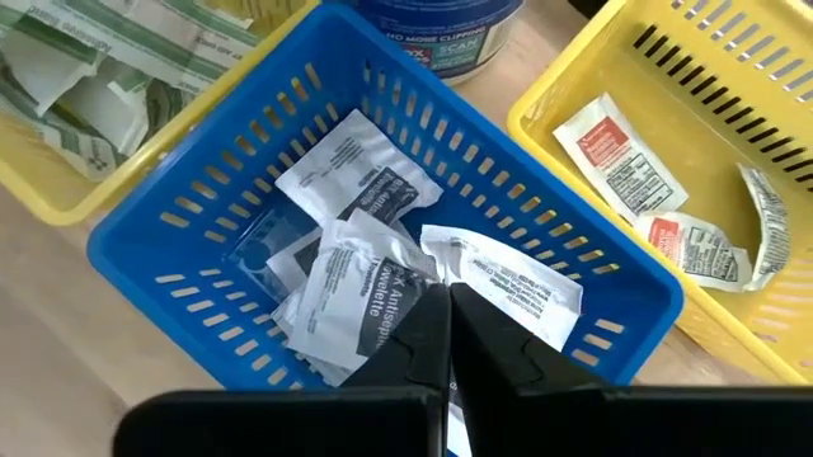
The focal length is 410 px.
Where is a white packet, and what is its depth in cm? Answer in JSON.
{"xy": [616, 160], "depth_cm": 18.9}
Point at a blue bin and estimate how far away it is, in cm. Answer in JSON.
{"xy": [168, 239], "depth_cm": 14.2}
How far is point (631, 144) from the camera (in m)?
0.19
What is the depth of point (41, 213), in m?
0.12
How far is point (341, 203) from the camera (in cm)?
16.2
